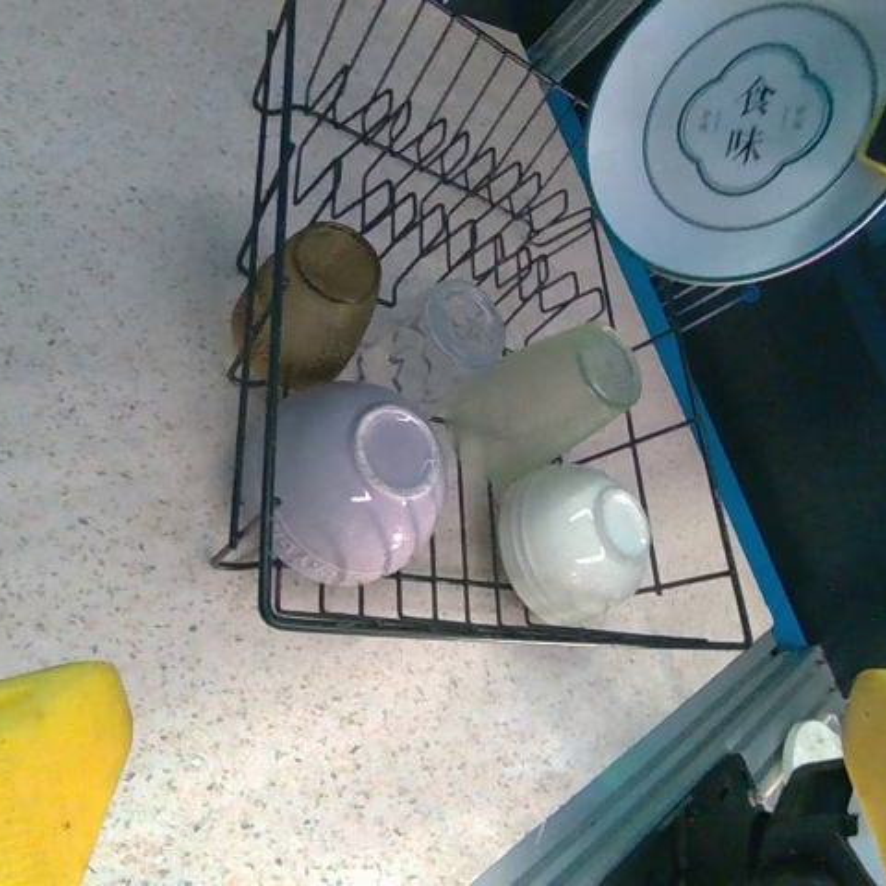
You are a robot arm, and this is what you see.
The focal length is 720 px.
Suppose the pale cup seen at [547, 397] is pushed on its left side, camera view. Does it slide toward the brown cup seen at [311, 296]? no
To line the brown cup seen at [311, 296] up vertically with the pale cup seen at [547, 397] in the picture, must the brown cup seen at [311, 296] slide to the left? no
